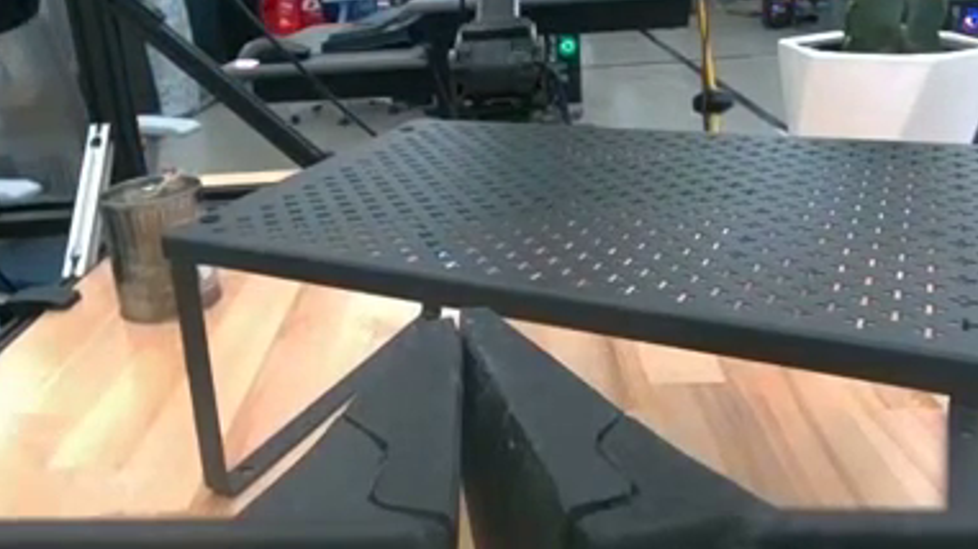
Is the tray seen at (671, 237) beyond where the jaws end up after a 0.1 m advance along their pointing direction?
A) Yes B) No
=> A)
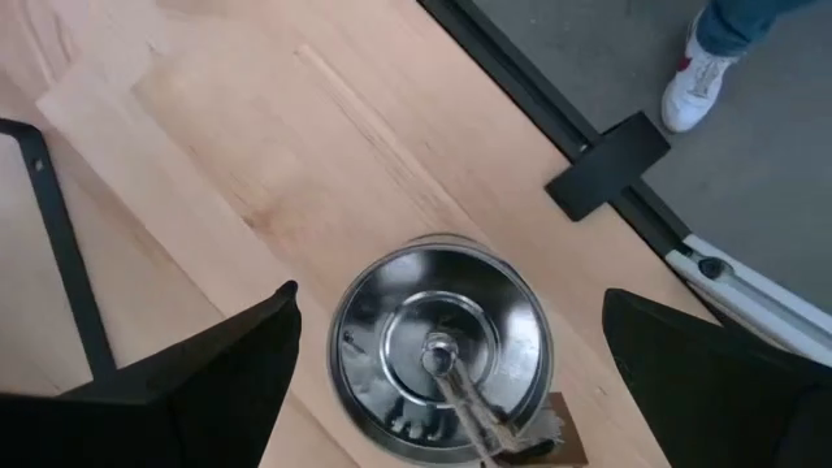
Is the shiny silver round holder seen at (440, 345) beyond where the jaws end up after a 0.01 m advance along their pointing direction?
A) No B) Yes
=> B)
